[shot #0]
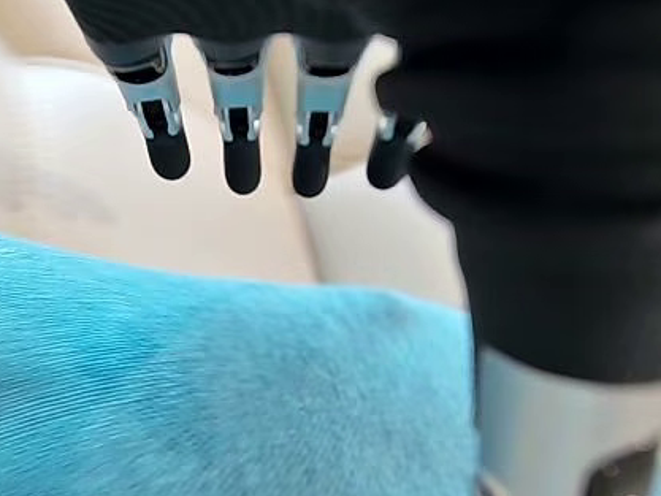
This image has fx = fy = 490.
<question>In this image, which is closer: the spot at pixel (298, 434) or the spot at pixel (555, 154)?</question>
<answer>the spot at pixel (555, 154)</answer>
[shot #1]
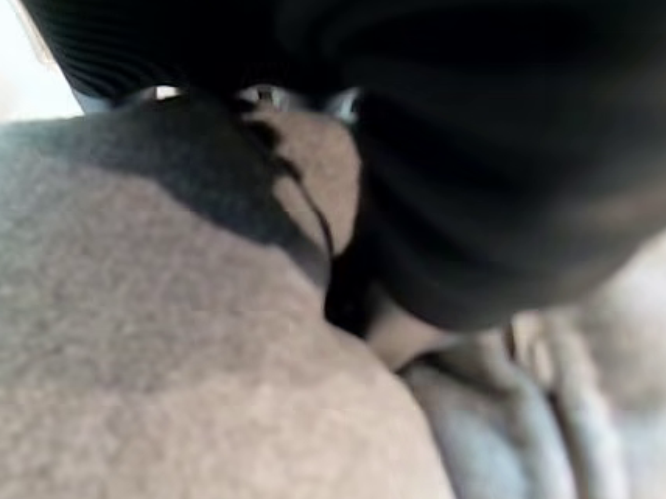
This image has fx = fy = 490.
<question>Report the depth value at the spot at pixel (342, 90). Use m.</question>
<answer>0.083m</answer>
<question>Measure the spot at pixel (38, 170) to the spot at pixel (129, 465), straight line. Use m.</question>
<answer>0.054m</answer>
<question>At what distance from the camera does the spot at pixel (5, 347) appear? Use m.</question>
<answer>0.066m</answer>
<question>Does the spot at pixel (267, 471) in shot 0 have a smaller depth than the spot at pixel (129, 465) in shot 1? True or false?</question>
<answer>false</answer>
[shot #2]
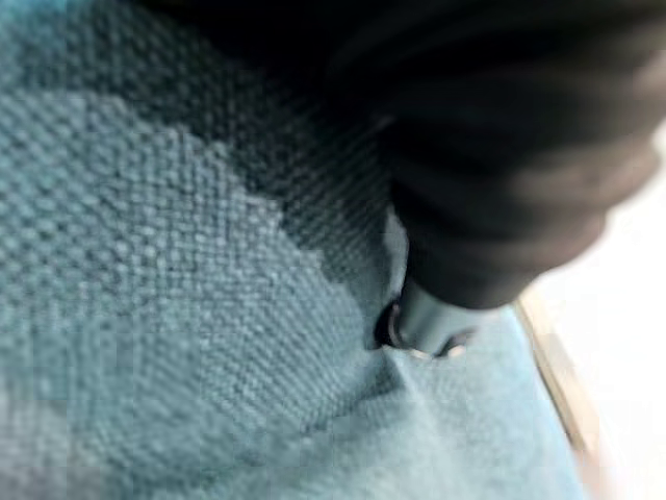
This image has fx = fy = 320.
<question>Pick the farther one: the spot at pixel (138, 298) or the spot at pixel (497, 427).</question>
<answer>the spot at pixel (497, 427)</answer>
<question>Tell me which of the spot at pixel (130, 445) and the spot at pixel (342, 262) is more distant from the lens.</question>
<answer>the spot at pixel (342, 262)</answer>
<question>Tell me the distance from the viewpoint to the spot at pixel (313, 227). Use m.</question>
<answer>0.080m</answer>
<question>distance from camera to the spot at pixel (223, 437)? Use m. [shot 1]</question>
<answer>0.065m</answer>
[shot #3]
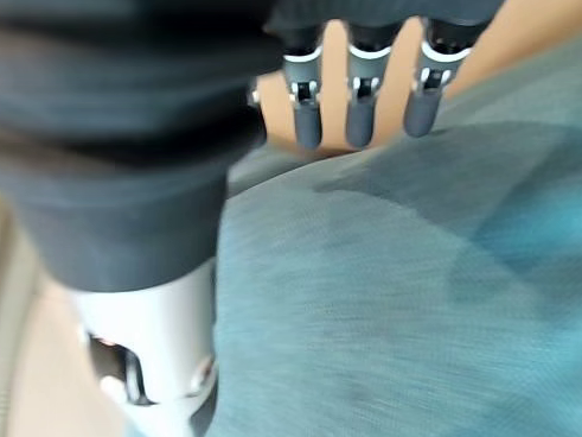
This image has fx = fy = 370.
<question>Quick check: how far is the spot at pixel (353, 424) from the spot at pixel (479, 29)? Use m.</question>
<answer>0.153m</answer>
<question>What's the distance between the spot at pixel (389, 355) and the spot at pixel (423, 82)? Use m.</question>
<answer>0.116m</answer>
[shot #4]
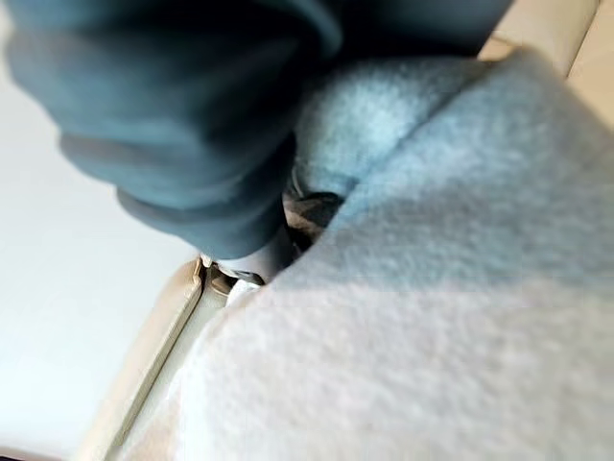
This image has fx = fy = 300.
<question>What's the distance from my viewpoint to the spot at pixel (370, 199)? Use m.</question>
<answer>0.069m</answer>
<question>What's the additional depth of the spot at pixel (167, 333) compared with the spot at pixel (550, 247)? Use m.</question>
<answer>0.466m</answer>
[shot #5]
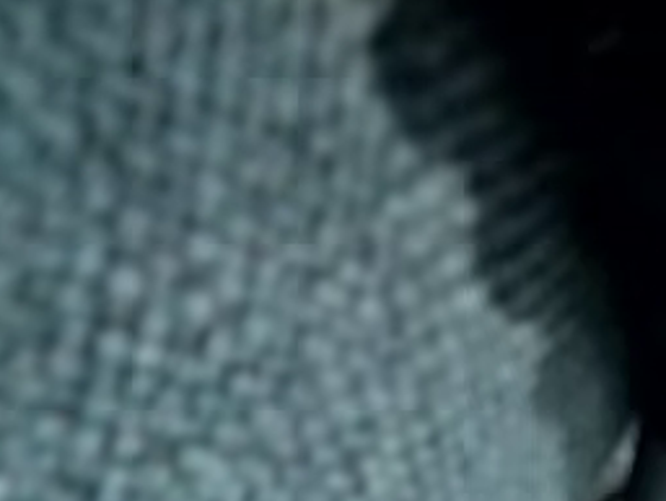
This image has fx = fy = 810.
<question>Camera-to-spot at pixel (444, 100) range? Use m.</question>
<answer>0.073m</answer>
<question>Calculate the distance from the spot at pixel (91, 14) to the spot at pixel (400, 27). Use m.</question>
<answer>0.023m</answer>
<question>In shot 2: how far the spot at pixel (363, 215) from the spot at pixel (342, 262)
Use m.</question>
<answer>0.013m</answer>
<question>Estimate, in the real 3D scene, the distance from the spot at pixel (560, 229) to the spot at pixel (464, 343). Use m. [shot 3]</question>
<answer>0.065m</answer>
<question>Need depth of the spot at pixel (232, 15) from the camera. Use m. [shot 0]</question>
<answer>0.084m</answer>
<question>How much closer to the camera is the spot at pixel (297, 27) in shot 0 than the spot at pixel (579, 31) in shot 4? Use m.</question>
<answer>0.356m</answer>
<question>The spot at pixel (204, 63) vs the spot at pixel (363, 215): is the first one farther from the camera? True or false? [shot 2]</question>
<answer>false</answer>
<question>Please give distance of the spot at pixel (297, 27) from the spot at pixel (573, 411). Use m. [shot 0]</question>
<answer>0.073m</answer>
